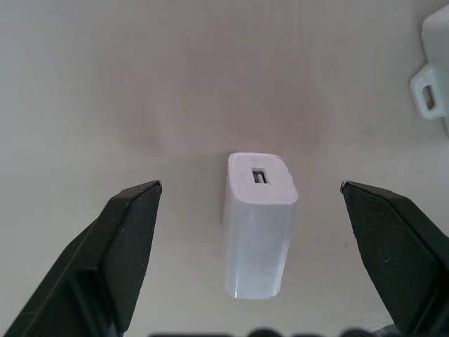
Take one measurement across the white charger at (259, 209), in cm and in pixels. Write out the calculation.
Physical size ≈ 5.7 cm
Edge pixels: (252, 298), (265, 154)
Size in the image = √((265 - 252)² + (298 - 154)²) = 145 px
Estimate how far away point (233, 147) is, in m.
0.118
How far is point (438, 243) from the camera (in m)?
0.063
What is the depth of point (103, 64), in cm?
10.0
